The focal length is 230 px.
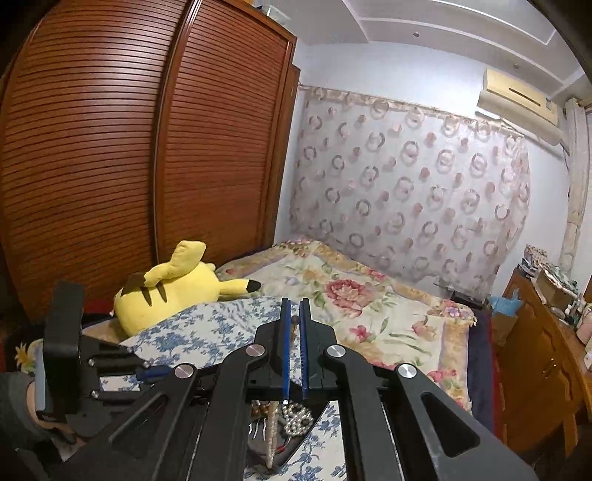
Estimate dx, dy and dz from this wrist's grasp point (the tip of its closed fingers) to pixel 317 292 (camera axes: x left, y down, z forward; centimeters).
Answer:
(-11.3, 17.6, 99.5)

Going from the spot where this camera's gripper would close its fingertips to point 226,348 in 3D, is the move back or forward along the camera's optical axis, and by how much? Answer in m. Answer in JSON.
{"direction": "forward", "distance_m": 0.271}

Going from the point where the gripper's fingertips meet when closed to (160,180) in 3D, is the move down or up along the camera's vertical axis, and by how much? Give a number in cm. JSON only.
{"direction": "up", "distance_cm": 30.9}

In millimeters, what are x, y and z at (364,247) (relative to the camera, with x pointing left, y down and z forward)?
(-661, -21, 2106)

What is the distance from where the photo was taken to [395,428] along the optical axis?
0.163 ft

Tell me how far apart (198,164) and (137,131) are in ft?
1.069

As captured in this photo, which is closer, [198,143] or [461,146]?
[198,143]

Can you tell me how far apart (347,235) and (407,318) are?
4.118ft

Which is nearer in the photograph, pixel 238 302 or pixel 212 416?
pixel 212 416

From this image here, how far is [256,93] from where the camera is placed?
3.214 feet

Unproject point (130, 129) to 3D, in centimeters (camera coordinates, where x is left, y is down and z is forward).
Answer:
(59.8, -43.9, 58.4)

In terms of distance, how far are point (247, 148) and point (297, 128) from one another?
1250 millimetres

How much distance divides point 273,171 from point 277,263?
572mm

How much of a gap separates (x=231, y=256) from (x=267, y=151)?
0.649m

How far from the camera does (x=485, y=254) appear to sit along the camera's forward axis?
1.457m

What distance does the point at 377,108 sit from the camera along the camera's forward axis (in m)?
1.666

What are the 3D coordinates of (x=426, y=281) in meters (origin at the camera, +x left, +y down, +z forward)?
(-1.219, 0.295, 1.849)

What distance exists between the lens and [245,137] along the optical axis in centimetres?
105.9

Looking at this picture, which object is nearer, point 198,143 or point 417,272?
point 198,143

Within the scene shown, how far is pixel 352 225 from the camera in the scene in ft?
6.935

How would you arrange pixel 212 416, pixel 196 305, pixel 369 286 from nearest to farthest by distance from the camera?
pixel 212 416, pixel 196 305, pixel 369 286

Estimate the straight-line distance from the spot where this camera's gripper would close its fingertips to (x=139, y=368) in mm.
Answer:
185

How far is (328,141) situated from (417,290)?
156.2 cm

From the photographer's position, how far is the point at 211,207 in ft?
3.439

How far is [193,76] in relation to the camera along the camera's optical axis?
2.145 ft

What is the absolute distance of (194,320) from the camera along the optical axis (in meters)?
0.452

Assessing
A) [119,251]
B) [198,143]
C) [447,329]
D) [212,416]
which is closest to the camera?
[212,416]
